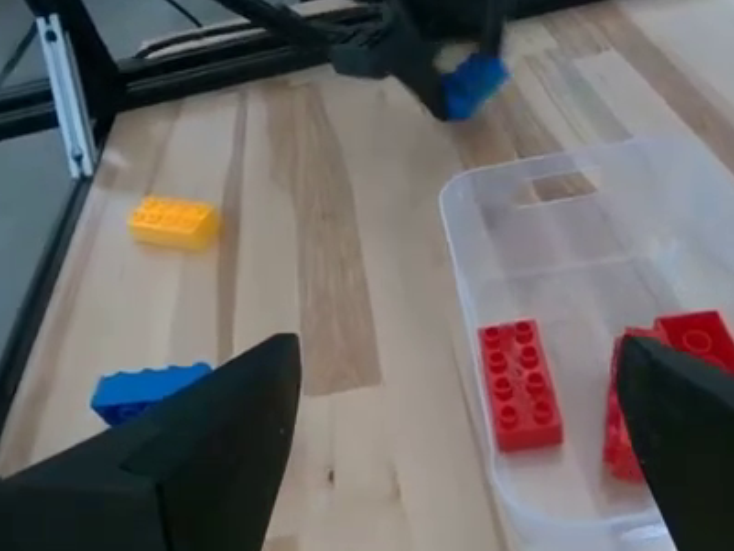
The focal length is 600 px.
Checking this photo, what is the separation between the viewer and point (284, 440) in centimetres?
9.8

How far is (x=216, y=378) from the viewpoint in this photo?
8.6 centimetres

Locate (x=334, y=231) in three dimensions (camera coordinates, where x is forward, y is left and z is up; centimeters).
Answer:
(43.3, 2.3, 3.2)

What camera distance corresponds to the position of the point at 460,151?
0.471 m

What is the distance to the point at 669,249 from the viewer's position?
357 mm

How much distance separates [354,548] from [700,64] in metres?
0.473

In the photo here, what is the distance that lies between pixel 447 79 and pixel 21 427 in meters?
0.370

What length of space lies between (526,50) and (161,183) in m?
0.362

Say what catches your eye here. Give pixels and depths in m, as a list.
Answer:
- held blue brick (473, 83): 0.457 m

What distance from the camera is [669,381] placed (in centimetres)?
8.6

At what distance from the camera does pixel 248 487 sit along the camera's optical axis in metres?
0.082

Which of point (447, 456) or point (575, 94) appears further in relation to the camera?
point (575, 94)

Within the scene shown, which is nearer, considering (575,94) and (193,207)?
(193,207)

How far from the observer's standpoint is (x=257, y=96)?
1.959 ft

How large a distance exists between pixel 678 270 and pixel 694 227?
0.040 meters

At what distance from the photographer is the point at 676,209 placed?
379 millimetres

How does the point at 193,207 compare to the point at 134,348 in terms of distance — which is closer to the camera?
the point at 134,348

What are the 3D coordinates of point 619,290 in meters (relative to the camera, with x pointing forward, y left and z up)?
(0.345, -0.151, -0.009)
